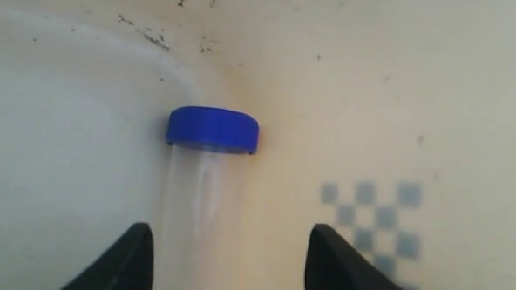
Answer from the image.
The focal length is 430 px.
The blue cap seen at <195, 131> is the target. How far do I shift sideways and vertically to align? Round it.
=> 1 cm to the left; 2 cm up.
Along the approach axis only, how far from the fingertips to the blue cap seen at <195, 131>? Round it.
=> ~4 cm.
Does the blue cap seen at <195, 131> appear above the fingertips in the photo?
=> Yes.
